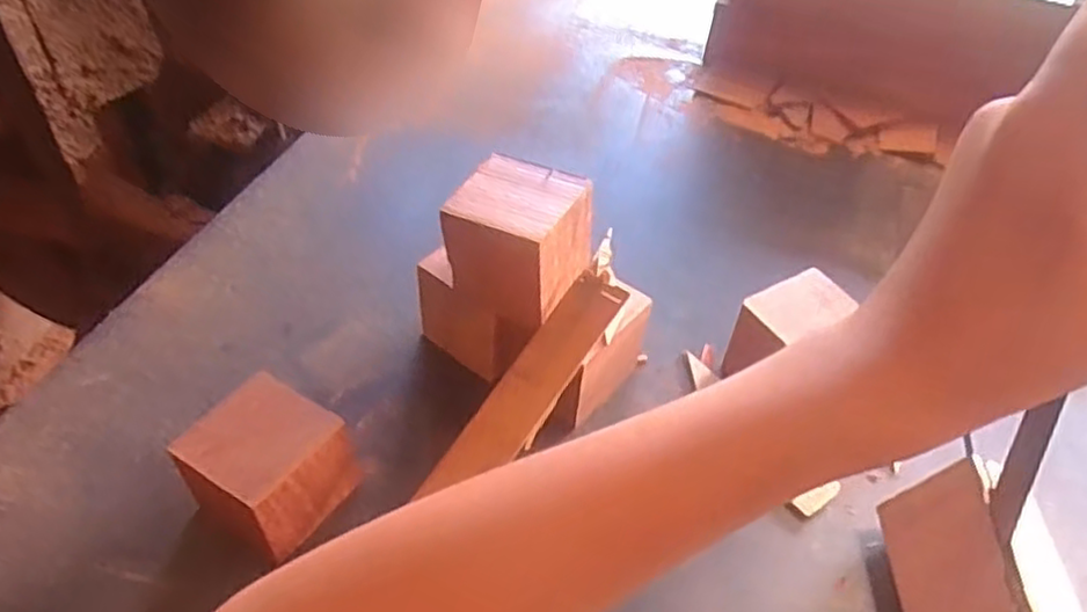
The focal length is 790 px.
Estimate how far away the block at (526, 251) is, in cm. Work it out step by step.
Opposite edges: (520, 160), (520, 325)
Real size ≈ 8.2 cm
Apparent size = 325 − 160 = 165 px
Distance = focal length × real size ÷ apparent size = 790 × 8.2 ÷ 165 = 39.3 cm
